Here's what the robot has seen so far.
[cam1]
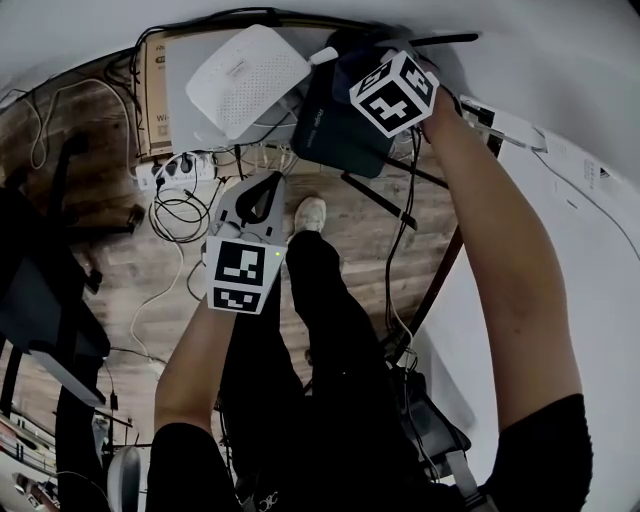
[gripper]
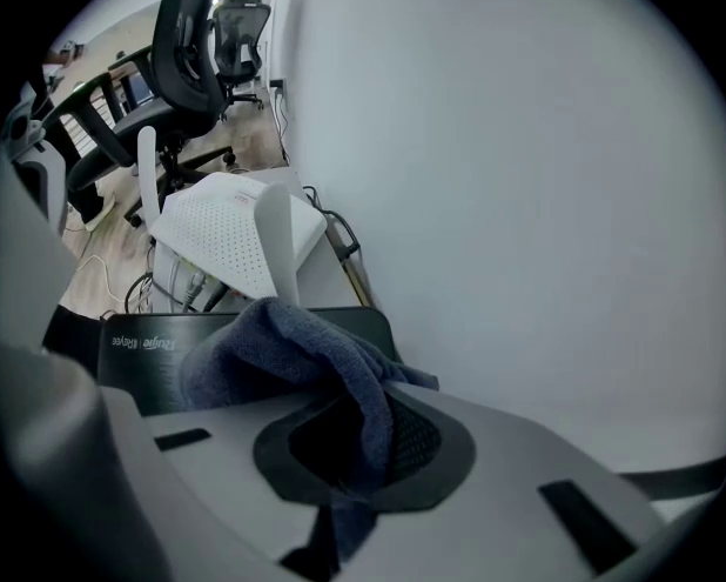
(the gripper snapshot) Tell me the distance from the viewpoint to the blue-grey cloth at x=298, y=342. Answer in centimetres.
8.3
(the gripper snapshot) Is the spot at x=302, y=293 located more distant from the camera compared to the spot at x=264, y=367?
yes
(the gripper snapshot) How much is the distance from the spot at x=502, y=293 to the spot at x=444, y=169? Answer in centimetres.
9.0
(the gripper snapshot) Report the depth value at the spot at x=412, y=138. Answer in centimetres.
11.2
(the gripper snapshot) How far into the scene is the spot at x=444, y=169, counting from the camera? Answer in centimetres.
10.1
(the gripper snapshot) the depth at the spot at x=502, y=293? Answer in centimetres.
9.0
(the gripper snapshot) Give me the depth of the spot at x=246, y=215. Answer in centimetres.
15.2
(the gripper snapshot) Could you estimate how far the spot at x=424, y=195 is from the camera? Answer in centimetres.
12.5
